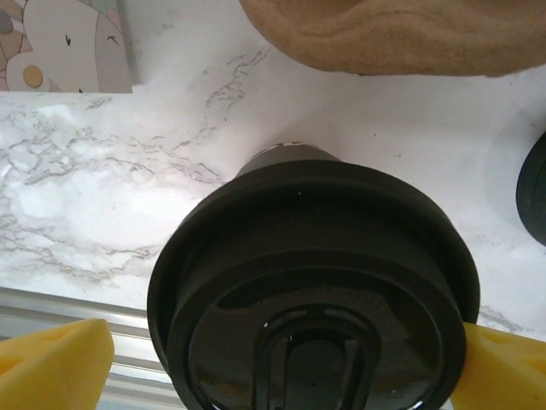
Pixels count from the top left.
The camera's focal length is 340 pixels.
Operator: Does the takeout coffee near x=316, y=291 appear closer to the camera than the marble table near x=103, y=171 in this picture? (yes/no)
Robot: yes
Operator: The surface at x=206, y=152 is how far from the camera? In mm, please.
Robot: Roughly 194 mm.
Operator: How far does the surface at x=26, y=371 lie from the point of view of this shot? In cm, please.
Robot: About 6.4 cm.
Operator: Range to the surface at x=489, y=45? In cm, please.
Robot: About 7.1 cm from the camera.
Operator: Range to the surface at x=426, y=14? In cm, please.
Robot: Maybe 7.6 cm.
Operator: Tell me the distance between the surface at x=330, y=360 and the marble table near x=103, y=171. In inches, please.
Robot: 7.2 in or so.
